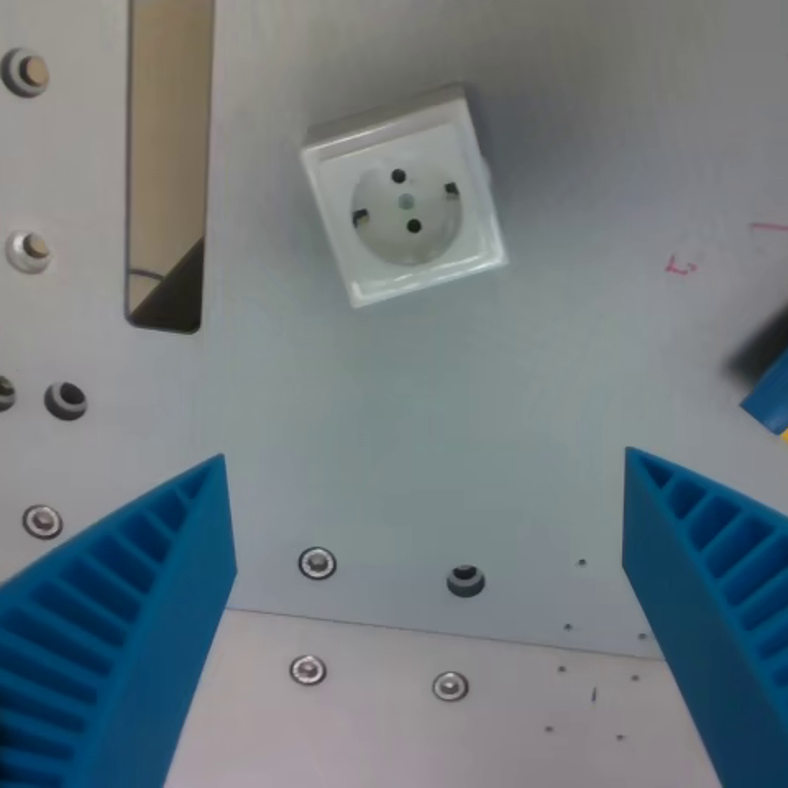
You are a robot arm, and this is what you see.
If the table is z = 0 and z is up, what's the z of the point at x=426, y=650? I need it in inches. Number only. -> 0.0
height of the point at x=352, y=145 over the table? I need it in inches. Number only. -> 1.7
